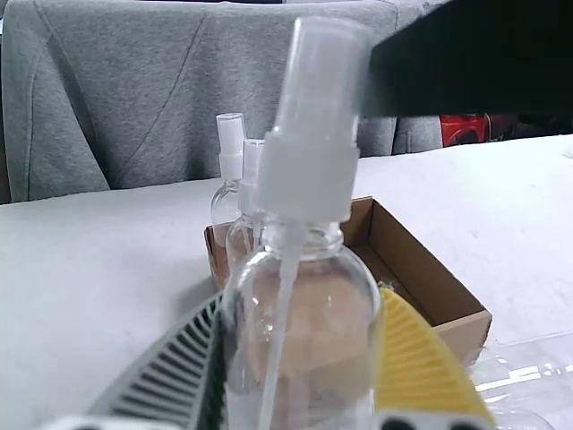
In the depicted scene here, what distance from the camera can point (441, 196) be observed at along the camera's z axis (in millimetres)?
456

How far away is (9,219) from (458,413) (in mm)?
476

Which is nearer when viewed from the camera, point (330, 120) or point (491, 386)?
point (330, 120)

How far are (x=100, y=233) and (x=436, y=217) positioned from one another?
1.126 feet

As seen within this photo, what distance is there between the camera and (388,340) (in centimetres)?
9.8

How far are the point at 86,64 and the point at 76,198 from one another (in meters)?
0.14

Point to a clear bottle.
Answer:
(300,313)

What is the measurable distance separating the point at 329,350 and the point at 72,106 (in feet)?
1.48

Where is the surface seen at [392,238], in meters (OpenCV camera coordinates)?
(0.090, 0.019, 0.346)

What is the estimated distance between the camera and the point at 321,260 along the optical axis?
0.10 metres

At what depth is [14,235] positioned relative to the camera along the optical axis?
0.40 meters

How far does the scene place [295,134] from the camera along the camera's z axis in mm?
87

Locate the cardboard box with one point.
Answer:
[430,287]

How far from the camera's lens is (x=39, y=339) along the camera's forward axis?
300mm

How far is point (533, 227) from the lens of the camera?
40.9 centimetres

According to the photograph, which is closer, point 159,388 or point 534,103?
point 534,103

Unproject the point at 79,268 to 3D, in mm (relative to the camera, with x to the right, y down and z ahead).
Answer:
(-186, 47, 363)

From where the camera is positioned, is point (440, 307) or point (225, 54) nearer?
point (440, 307)

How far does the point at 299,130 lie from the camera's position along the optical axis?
8.7 centimetres
